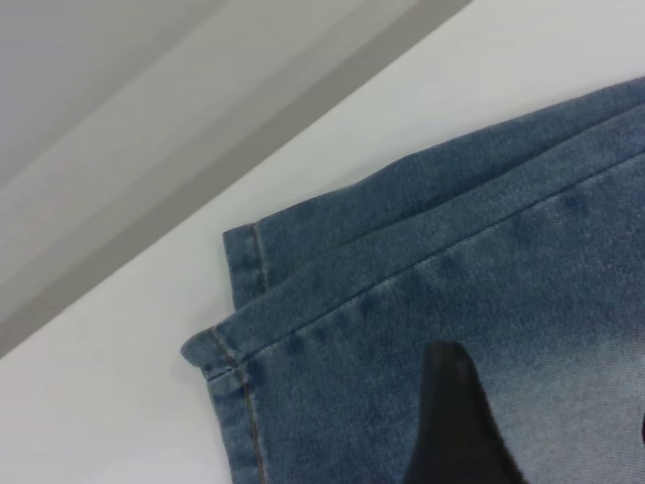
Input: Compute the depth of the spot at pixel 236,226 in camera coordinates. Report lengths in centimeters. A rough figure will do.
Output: ~29 cm
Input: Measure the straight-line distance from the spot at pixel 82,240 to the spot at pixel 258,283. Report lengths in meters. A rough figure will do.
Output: ~0.11 m
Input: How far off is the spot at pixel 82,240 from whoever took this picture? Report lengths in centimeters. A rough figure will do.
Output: ~33 cm
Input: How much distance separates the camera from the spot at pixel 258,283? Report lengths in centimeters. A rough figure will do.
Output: ~29 cm
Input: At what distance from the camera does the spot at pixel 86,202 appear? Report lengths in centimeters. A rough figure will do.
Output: ~33 cm
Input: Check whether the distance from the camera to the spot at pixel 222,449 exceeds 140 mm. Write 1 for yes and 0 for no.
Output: 1
